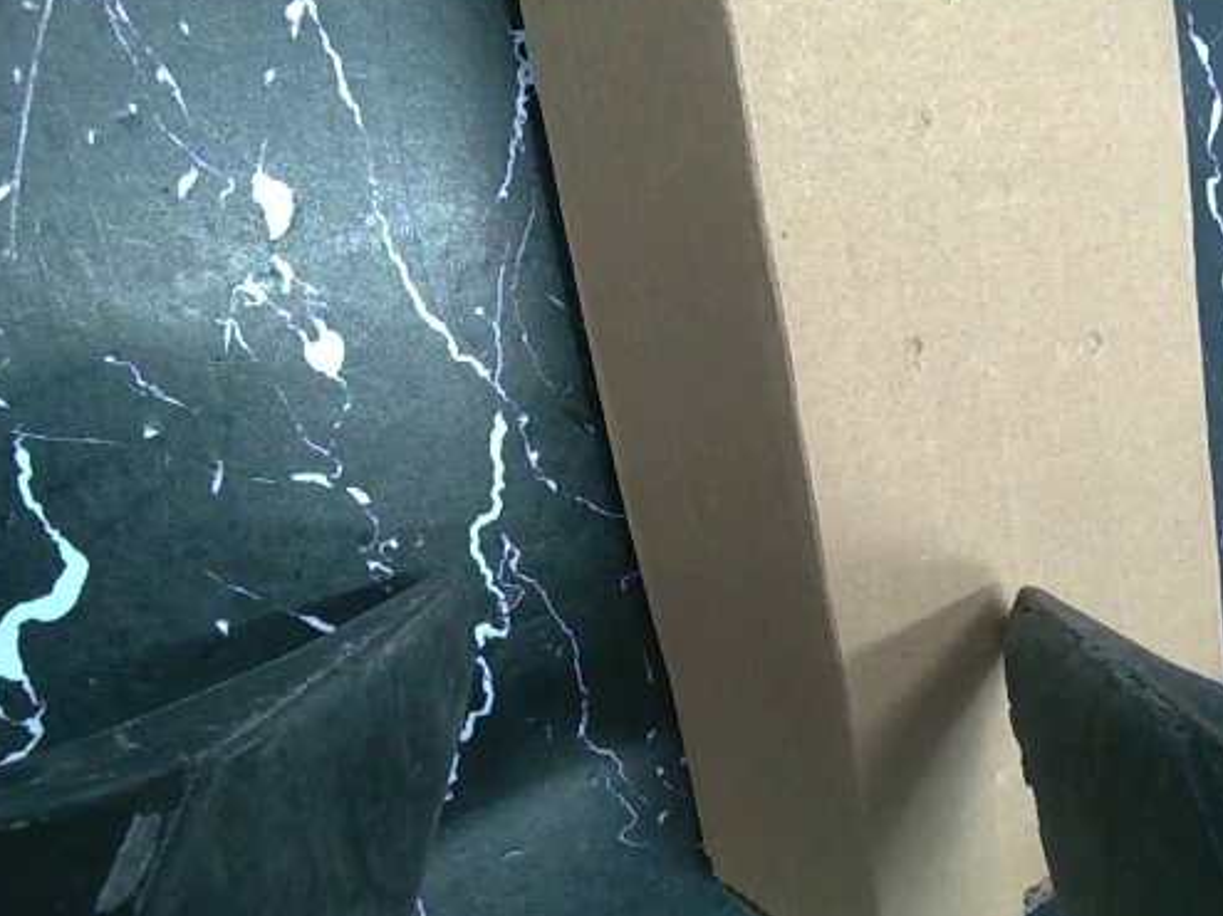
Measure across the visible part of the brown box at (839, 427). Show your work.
Actual span ≈ 10.3 cm
Endpoints: (616, 455), (1199, 382)
Span in the image = √((1199 - 616)² + (455 - 382)²) = 588 px
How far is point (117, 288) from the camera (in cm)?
13.1
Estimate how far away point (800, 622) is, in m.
0.137
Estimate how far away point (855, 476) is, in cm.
13.2
